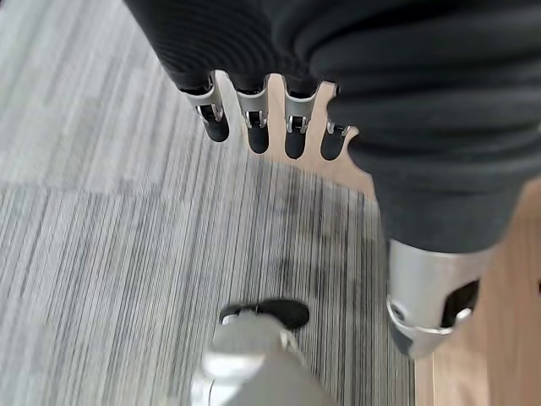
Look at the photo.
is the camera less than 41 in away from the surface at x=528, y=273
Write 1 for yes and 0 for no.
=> 1
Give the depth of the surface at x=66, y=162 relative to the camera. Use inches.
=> The surface at x=66, y=162 is at a depth of 25.0 in.
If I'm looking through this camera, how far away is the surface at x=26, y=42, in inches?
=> The range from the camera to the surface at x=26, y=42 is 28.0 in.
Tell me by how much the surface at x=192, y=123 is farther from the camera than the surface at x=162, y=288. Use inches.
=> Along the optical axis, the surface at x=192, y=123 is offset behind the surface at x=162, y=288 by 3.6 in.
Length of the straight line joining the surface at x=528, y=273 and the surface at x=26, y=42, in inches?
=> The actual distance between the surface at x=528, y=273 and the surface at x=26, y=42 is close to 52.5 in.
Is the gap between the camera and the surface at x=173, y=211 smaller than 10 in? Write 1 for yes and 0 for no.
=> 0
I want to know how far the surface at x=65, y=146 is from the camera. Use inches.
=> From the lens, the surface at x=65, y=146 is about 25.3 in away.
